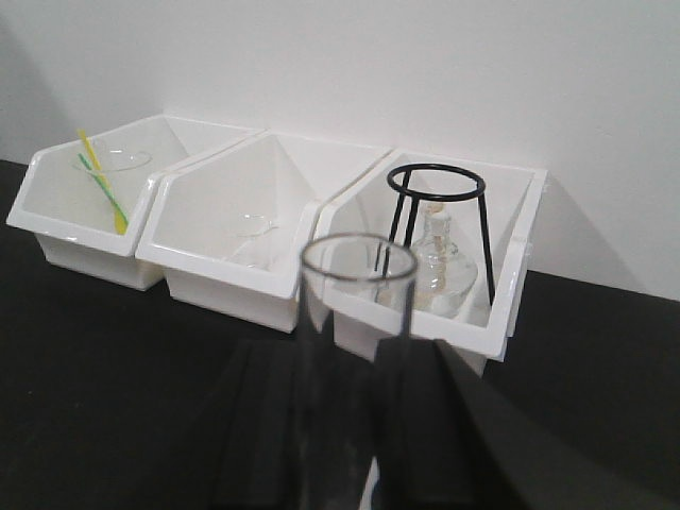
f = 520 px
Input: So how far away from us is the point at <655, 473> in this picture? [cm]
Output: The point at <655, 473> sits about 33.9 centimetres away.
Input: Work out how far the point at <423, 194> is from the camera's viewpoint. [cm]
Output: Depth: 41.2 centimetres.
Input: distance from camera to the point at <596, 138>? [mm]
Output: 494 millimetres from the camera.
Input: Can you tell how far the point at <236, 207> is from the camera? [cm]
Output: The depth is 56.9 centimetres.
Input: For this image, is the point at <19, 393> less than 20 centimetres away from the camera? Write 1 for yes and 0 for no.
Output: 0
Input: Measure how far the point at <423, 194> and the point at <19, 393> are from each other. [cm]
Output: It comes to 33.6 centimetres.
